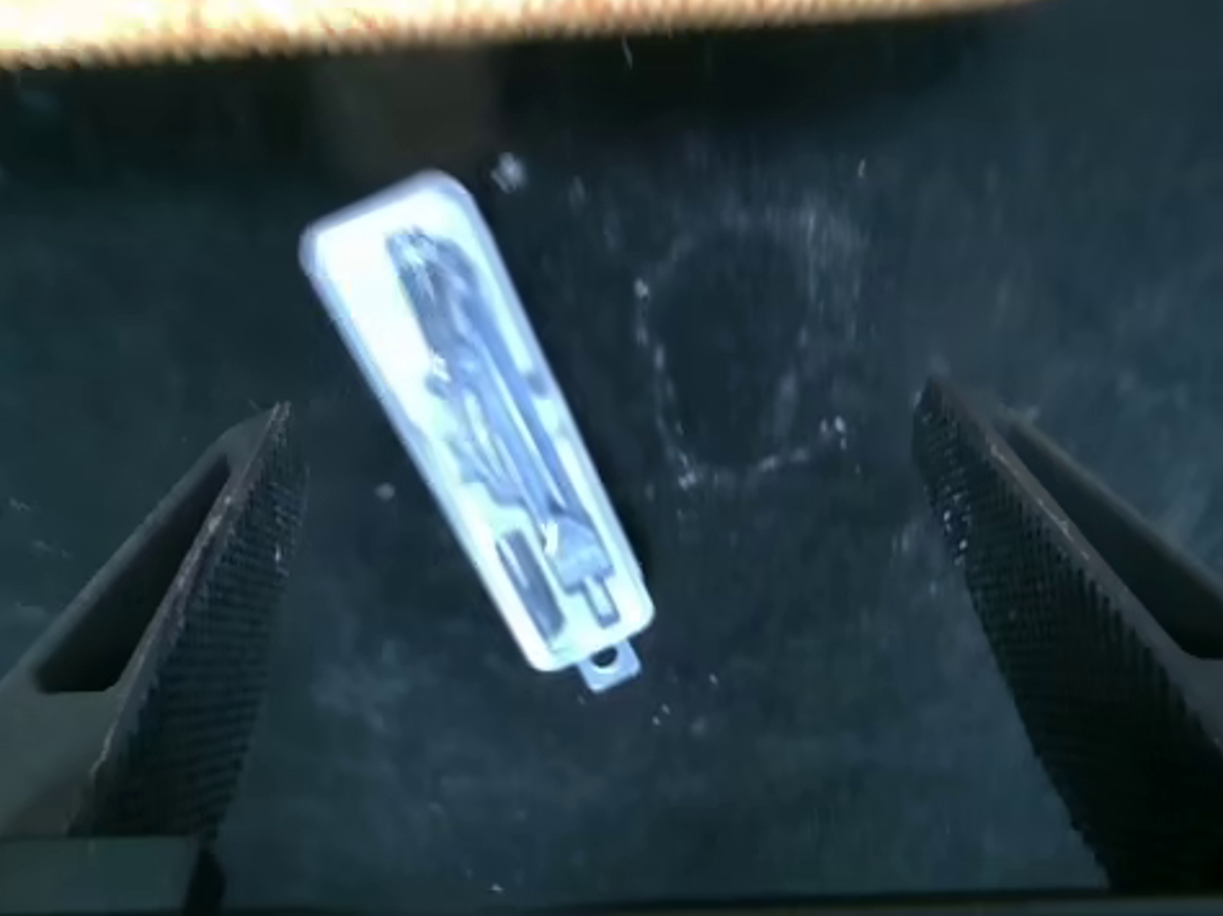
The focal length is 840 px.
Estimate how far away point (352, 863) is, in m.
0.25
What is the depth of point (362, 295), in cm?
17.1
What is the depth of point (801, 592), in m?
0.24
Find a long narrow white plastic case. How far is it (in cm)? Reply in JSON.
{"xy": [406, 267], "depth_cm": 17.1}
